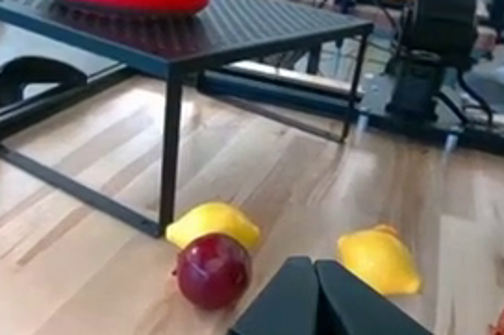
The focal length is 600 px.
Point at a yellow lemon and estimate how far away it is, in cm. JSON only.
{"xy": [215, 217], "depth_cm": 42.5}
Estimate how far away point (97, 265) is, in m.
0.411
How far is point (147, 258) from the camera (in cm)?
42.9
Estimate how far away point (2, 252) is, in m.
0.409
